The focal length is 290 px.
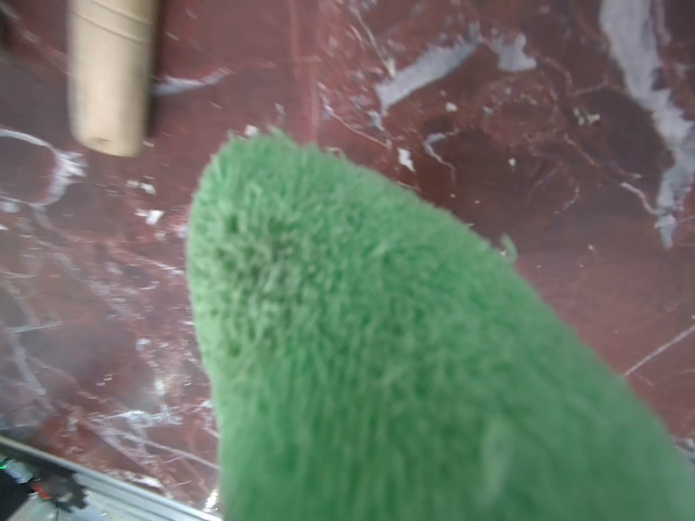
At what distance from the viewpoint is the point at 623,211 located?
103mm

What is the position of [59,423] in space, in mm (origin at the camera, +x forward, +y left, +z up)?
(320, 317, -167)

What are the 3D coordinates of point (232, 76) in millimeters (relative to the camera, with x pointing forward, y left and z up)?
(116, 46, 69)

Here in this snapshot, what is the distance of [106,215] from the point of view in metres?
0.17

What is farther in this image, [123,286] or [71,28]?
[123,286]

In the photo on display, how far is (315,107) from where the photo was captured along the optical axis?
0.11 m

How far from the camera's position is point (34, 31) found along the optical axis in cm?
13.0

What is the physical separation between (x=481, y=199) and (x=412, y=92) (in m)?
0.04

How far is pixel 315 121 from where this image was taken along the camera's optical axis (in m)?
0.12

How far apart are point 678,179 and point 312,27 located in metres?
0.13

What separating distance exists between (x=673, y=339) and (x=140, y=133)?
0.764 feet

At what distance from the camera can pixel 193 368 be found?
20.9 centimetres

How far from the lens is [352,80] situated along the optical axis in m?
0.11

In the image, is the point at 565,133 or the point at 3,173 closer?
the point at 565,133

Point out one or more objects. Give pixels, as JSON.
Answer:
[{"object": "rag", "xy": [385, 338]}]

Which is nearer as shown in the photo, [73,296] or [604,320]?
[604,320]

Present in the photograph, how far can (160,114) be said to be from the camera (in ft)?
0.43

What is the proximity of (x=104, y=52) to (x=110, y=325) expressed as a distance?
0.599ft
